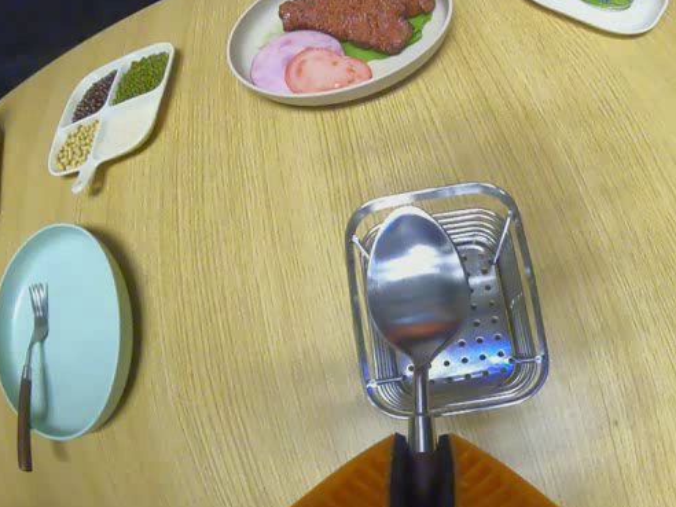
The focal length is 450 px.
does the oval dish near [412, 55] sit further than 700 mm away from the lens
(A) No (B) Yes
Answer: A
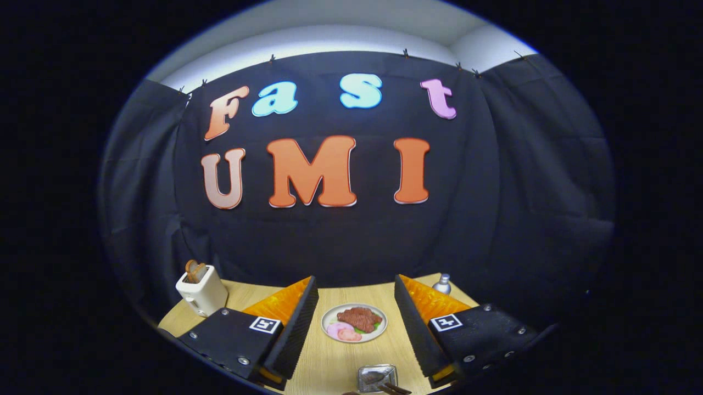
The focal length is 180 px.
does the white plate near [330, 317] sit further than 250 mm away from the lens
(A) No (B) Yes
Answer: B
